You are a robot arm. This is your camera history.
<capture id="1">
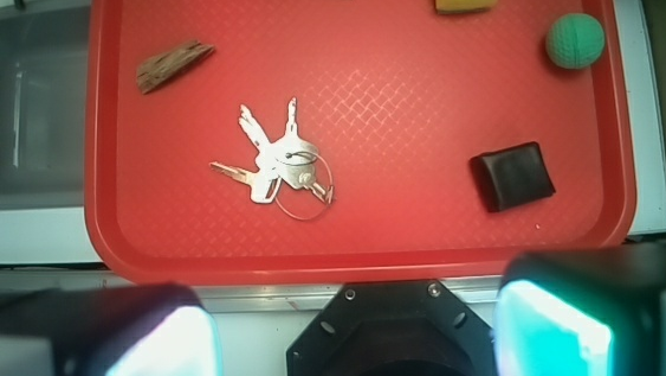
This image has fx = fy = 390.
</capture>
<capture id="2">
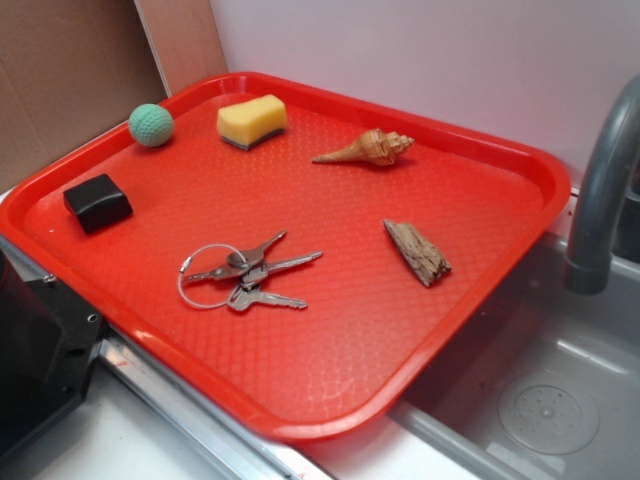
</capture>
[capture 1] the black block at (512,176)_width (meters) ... 0.048
